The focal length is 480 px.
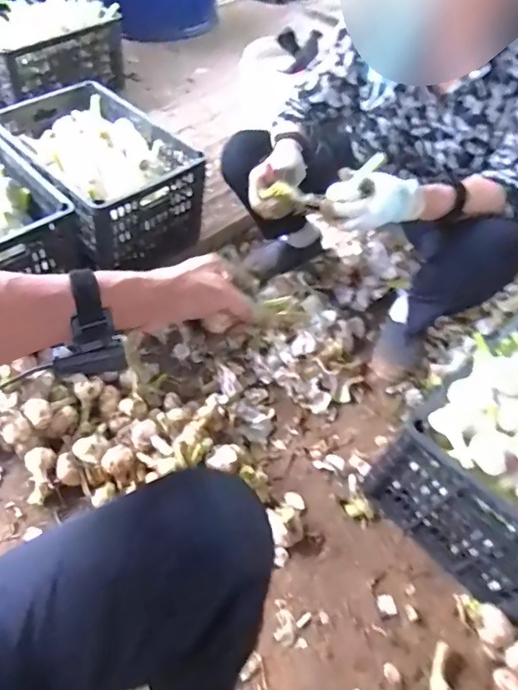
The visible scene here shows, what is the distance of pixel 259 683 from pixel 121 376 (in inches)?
23.01

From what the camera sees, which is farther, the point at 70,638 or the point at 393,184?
the point at 393,184

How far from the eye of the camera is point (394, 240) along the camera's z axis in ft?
4.266

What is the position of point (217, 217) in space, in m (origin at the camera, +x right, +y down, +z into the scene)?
(-0.130, -0.351, 1.318)

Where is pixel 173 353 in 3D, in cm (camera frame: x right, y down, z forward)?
(-20.7, 1.8, 108.0)

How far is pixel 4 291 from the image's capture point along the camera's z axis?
355 mm

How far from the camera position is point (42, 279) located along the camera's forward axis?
0.376 meters

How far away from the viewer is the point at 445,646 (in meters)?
0.786

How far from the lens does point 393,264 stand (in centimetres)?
128.3

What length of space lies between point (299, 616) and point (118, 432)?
424mm

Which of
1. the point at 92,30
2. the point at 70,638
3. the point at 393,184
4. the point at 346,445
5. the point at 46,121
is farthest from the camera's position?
the point at 92,30

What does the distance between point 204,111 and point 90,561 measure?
155.3 cm

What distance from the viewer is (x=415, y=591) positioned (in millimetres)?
850

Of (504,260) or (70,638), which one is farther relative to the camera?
(504,260)

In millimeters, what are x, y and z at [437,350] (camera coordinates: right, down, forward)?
(378, 9, 1177)

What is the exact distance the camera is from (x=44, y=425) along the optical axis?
2.720 feet

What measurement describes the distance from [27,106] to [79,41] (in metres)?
0.511

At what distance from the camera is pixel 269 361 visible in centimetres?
108.6

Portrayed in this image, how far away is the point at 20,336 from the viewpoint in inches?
14.57

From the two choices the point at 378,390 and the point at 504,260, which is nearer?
the point at 504,260

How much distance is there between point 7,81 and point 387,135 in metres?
1.206

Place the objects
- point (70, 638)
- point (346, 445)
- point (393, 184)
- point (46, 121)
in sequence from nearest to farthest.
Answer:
point (70, 638) < point (393, 184) < point (346, 445) < point (46, 121)

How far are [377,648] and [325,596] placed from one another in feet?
0.323
